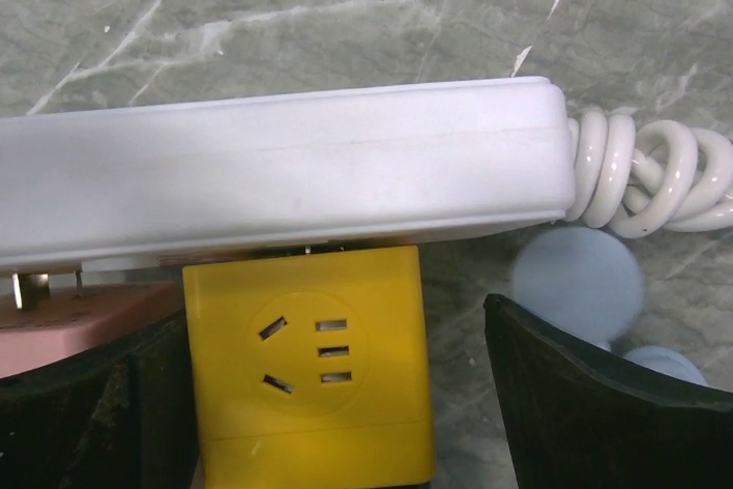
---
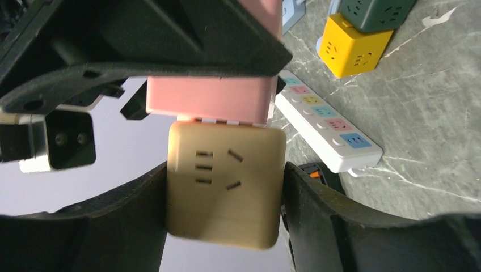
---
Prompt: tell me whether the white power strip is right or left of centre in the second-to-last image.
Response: left

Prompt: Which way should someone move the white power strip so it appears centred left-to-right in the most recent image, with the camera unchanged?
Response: left

